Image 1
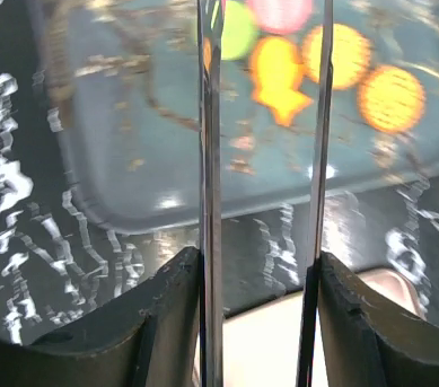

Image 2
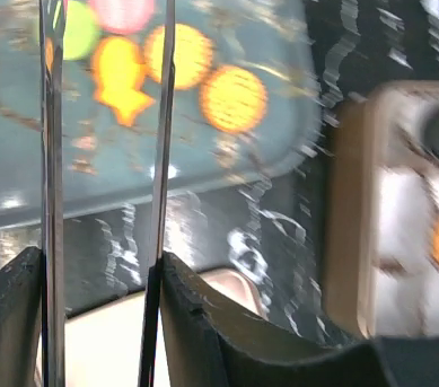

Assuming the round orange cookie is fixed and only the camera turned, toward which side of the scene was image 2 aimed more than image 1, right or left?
right
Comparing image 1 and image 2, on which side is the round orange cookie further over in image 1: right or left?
right
